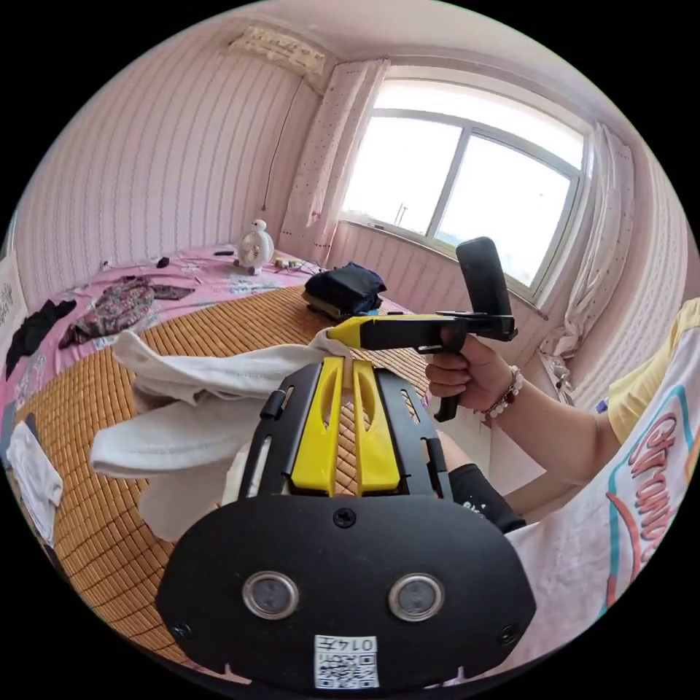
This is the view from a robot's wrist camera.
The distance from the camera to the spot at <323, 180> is 147.6 centimetres.
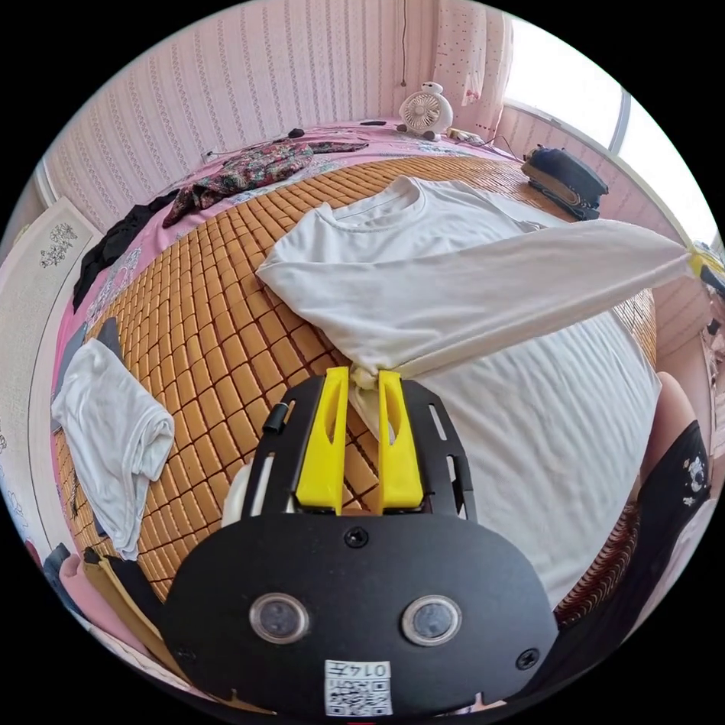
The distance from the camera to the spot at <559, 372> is 18.3 centimetres.
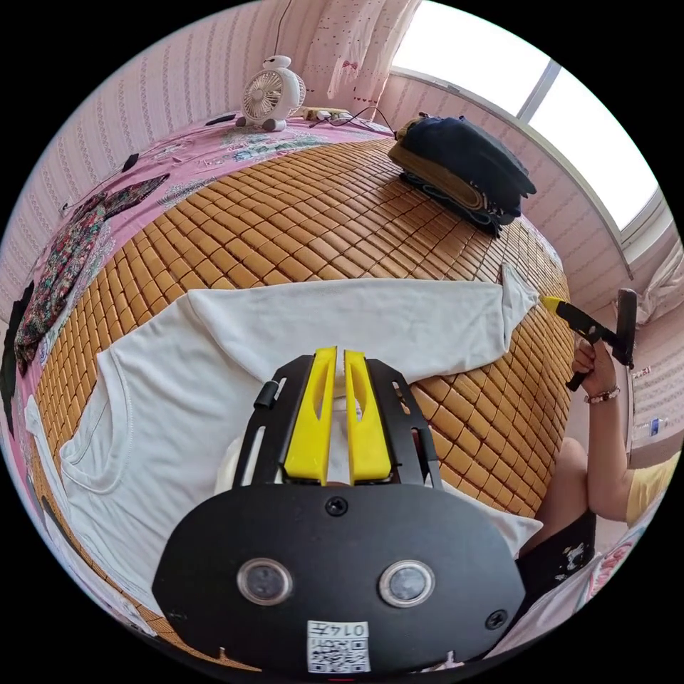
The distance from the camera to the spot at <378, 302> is 21.3 centimetres.
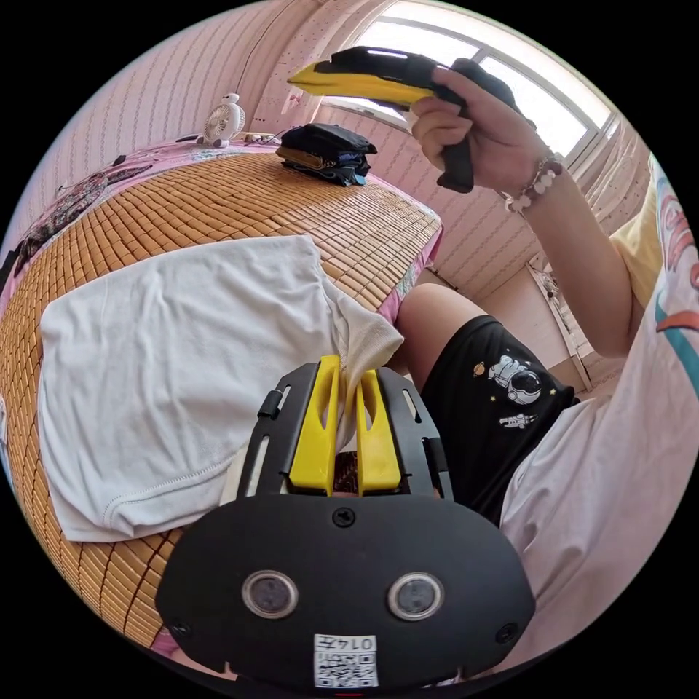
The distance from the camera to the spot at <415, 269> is 47.1 centimetres.
